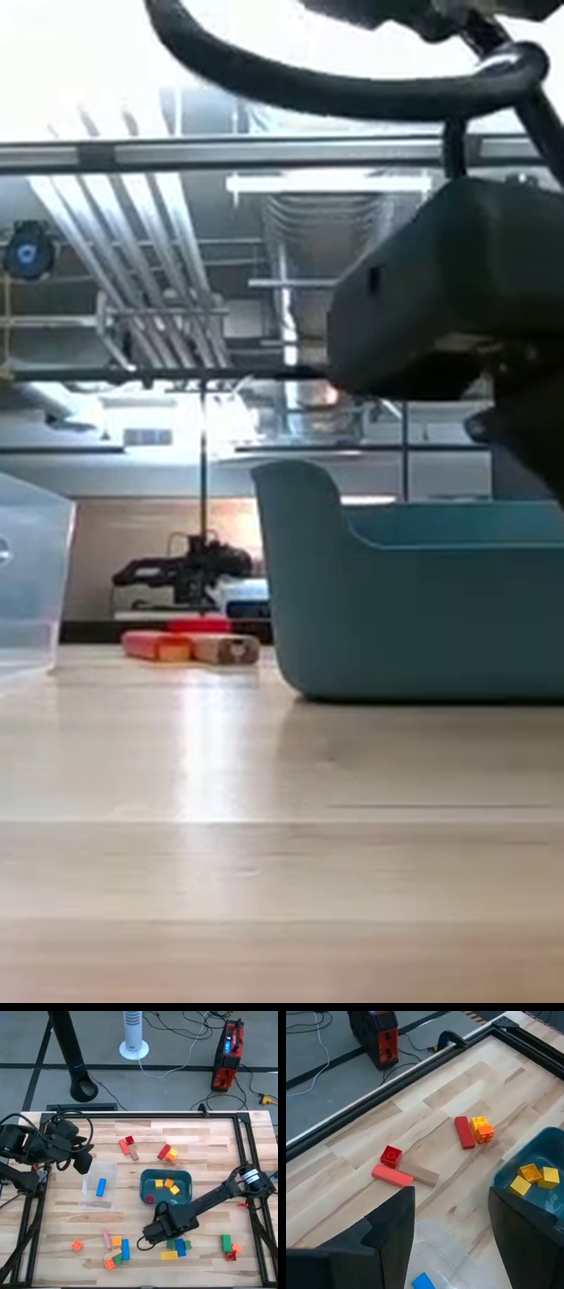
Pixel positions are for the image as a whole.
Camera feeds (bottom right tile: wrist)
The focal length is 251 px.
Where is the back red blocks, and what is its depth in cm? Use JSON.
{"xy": [391, 1165], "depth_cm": 47.5}
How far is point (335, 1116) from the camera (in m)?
0.511
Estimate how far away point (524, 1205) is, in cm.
8.5
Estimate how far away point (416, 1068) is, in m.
0.612
